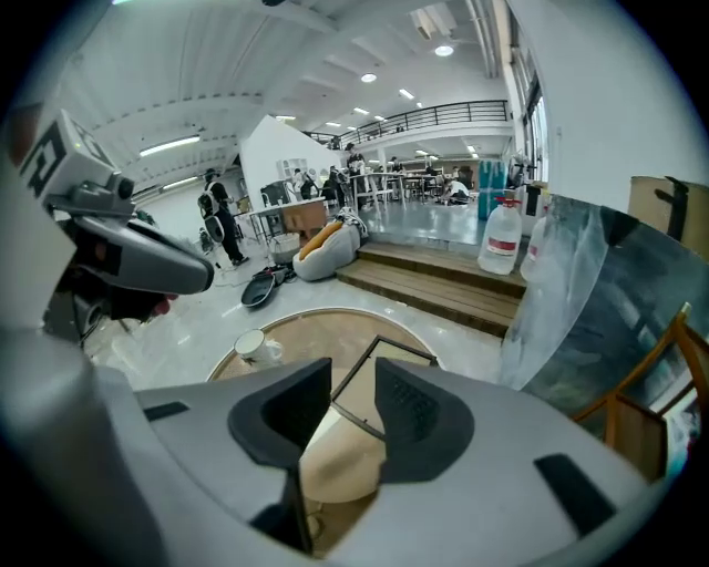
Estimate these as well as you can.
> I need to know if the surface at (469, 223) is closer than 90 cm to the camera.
no
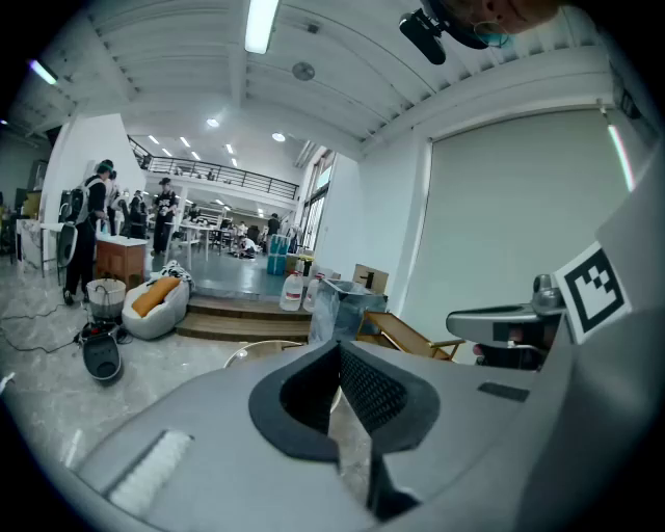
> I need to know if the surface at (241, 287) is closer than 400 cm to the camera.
yes
